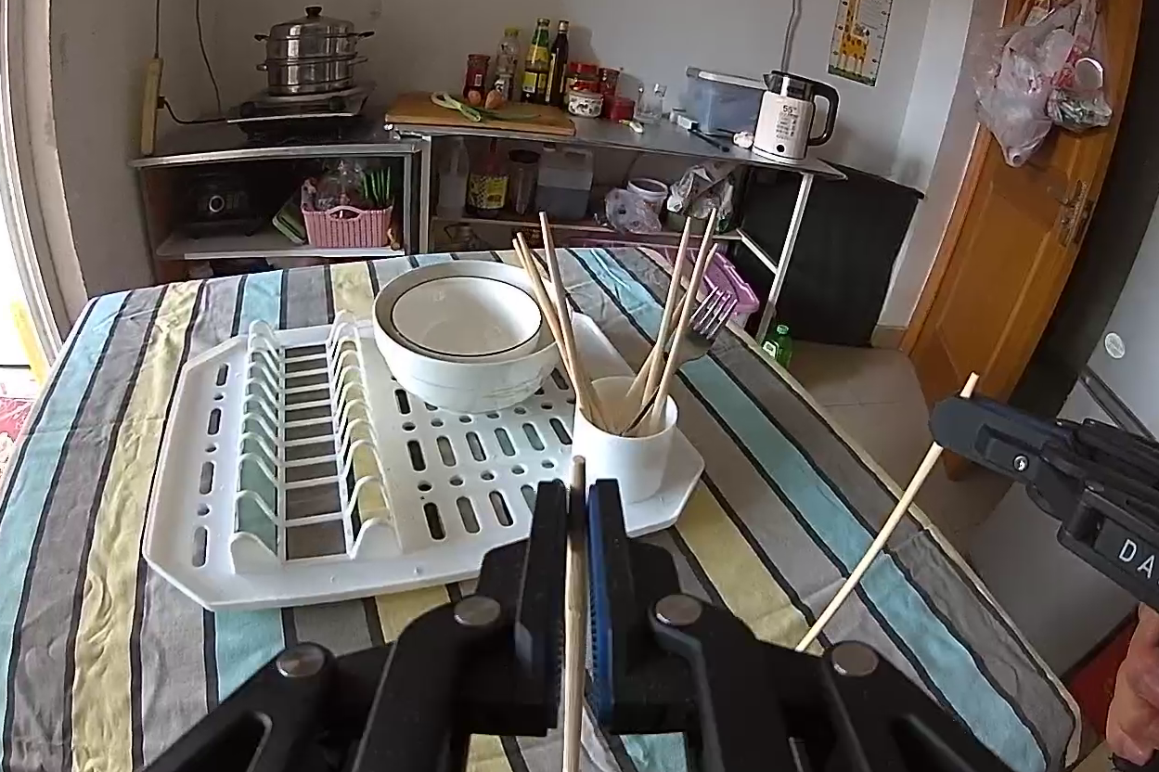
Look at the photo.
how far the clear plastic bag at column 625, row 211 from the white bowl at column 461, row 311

1.293 meters

